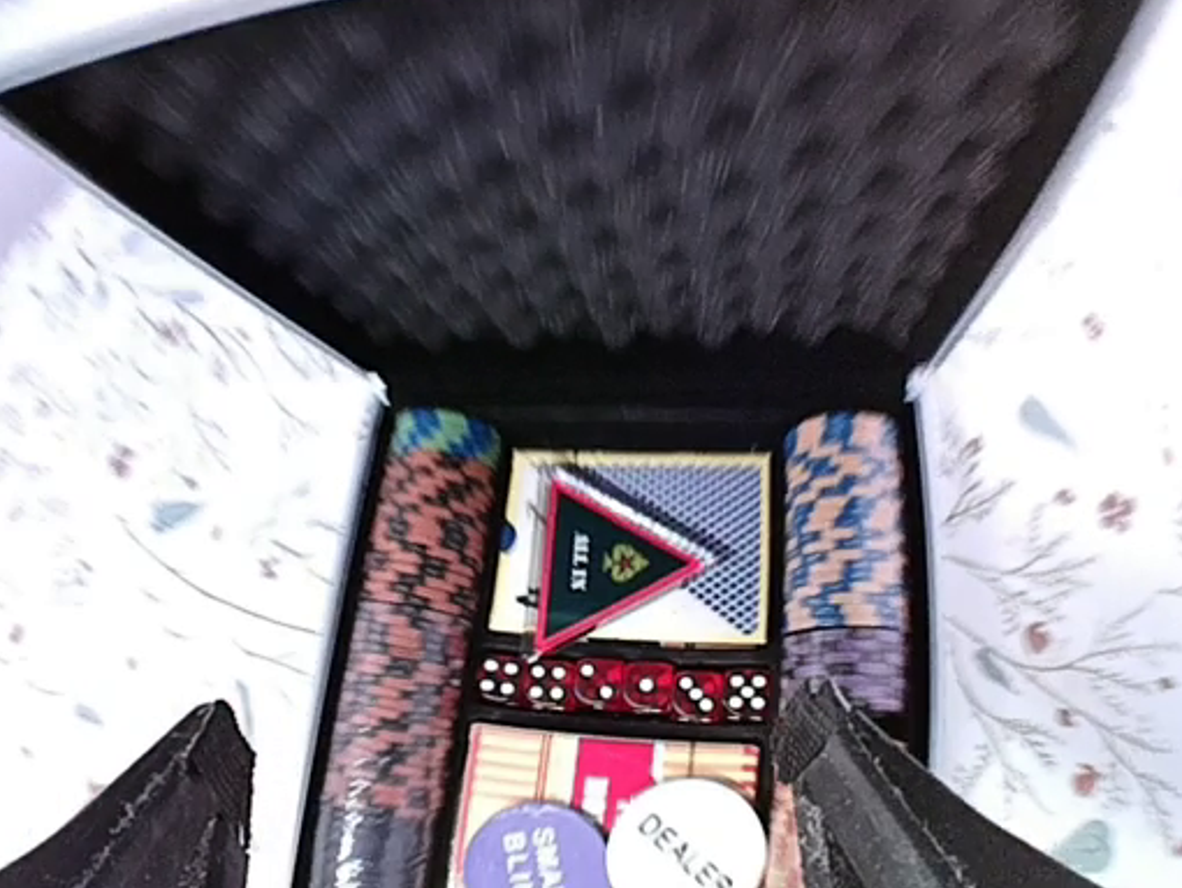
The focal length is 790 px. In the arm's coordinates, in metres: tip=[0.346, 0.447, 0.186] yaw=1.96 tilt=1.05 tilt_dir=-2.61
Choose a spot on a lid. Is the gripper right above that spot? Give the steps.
Lid: pixel (575, 96)
Going straight down, the gripper lands at: (633, 778)
Error right in the image ≈ 0.017 m (as if seen from straight overhead; perspective puts the point's pixel left of the landing spot)
Error up in the image ≈ 0.105 m
Image right, in the arm's axes = (cos(yaw), sin(yaw)) = (cos(1.96), sin(1.96)) = (-0.379, 0.925)
Image up, in the arm's axes = (-sin(yaw), cos(yaw)) = (-0.925, -0.379)
Move = error right × image right + error up × image up = 0.017 × (-0.379, 0.925) + 0.105 × (-0.925, -0.379) = (-0.104, -0.024) m
New position = tip + move = (0.346, 0.447) + (-0.104, -0.024) = (0.242, 0.423) m
Distance to move = √((-0.104)² + (-0.024)²) = 0.107 m
Lined up (within 0.02 m)? 0.107 ≥ 0.02, so no
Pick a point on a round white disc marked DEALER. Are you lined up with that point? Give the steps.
Round white disc marked DEALER: pixel (689, 842)
Going straight down, the gripper lands at: (633, 778)
Error right in the image ≈ 0.016 m
Error up in the image ≈ -0.022 m
Image right, in the arm's axes = (cos(yaw), sin(yaw)) = (cos(1.96), sin(1.96)) = (-0.379, 0.925)
Image up, in the arm's axes = (-sin(yaw), cos(yaw)) = (-0.925, -0.379)
Move = error right × image right + error up × image up = 0.016 × (-0.379, 0.925) + (-0.022) × (-0.925, -0.379) = (0.014, 0.023) m
New position = tip + move = (0.346, 0.447) + (0.014, 0.023) = (0.360, 0.470) m
Distance to move = √(0.014² + 0.023²) = 0.027 m
Lined up (within 0.02 m)? 0.027 ≥ 0.02, so no
